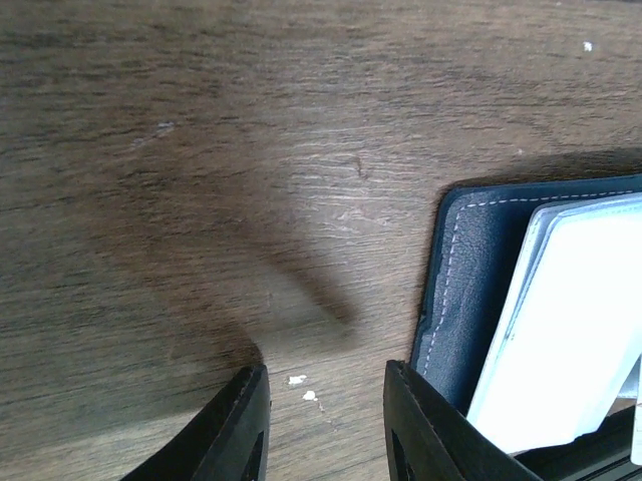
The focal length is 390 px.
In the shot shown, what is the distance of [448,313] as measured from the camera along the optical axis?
0.104 meters

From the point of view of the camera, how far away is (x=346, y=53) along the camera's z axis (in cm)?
6.7

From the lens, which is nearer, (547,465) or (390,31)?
(390,31)

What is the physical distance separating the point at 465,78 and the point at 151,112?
5.9cm

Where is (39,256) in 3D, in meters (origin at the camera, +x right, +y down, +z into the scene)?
(-0.047, 0.002, 0.064)

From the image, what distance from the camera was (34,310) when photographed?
0.068 metres

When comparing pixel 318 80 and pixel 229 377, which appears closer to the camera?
pixel 318 80

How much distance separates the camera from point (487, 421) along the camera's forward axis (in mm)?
122

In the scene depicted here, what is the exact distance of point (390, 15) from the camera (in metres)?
0.067

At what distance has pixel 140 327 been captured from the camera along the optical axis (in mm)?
78

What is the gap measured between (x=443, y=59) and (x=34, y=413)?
107 mm

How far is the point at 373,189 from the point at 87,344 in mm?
64

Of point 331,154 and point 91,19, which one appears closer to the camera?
point 91,19

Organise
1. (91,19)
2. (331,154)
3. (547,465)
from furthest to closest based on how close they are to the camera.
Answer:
1. (547,465)
2. (331,154)
3. (91,19)

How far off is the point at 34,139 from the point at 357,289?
0.222ft

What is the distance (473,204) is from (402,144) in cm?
2.4

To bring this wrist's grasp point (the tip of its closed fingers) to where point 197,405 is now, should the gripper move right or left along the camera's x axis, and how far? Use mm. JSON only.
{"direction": "left", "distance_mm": 31}

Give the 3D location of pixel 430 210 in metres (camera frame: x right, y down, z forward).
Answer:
(0.024, -0.008, 0.091)

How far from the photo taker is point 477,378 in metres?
0.120

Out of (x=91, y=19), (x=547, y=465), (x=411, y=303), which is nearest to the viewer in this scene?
(x=91, y=19)

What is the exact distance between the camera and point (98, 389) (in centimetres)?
8.1

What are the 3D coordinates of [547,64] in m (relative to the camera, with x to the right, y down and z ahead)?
(0.048, -0.039, 0.084)

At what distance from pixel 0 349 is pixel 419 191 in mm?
86

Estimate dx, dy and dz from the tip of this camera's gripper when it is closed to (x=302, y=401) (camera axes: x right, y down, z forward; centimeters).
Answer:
(-0.7, 0.8, 1.1)

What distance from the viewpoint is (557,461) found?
221 millimetres

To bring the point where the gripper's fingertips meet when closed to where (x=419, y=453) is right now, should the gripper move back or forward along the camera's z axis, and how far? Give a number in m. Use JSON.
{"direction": "back", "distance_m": 0.029}

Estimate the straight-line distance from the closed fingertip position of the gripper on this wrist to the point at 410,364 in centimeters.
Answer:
3.1
